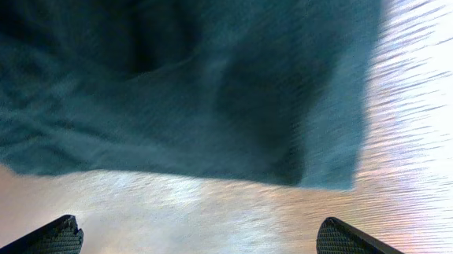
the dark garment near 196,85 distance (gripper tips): 0.056m
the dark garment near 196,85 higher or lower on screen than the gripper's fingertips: higher
